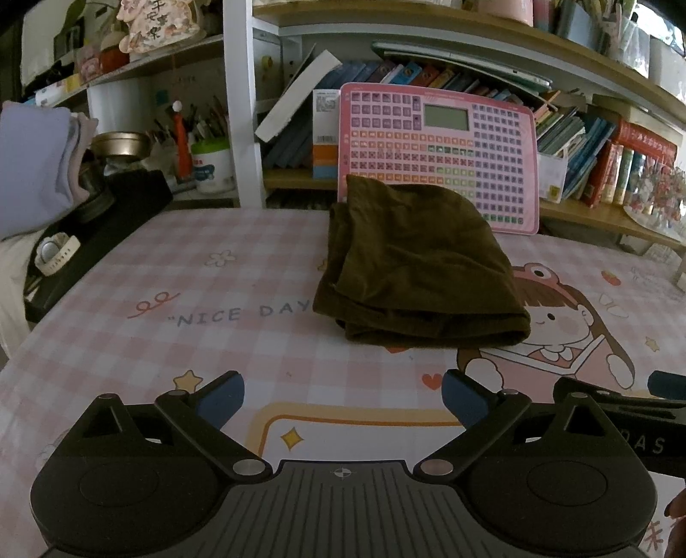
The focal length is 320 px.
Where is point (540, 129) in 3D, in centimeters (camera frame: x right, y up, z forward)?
(33.7, 28.6, 42.2)

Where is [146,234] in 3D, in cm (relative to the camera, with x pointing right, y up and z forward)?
(-31.3, 9.8, 43.4)

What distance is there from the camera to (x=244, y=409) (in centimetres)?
20.9

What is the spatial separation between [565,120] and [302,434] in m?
0.609

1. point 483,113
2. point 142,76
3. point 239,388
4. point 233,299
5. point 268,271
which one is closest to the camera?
point 239,388

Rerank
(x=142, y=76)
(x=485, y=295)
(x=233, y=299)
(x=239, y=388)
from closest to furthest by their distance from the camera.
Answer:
(x=239, y=388)
(x=485, y=295)
(x=233, y=299)
(x=142, y=76)

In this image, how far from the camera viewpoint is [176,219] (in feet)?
1.545

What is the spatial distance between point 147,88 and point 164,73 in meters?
0.059

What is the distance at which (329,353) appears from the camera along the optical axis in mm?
253

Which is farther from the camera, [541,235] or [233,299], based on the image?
[541,235]

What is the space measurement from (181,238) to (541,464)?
0.470 m

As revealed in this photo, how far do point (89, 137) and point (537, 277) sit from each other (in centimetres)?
70.2

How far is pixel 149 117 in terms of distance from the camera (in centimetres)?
63.1

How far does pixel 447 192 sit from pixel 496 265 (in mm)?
140

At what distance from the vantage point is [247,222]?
0.447 m

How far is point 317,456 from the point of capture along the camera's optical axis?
0.182 meters

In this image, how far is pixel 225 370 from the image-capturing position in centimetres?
23.6

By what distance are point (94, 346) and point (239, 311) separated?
0.160m

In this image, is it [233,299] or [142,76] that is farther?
[142,76]

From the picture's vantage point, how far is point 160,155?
0.545 metres

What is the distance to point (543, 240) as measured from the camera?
0.426 metres

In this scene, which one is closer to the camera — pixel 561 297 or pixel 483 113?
pixel 561 297

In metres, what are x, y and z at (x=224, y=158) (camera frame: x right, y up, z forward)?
(-0.213, 0.248, 0.510)
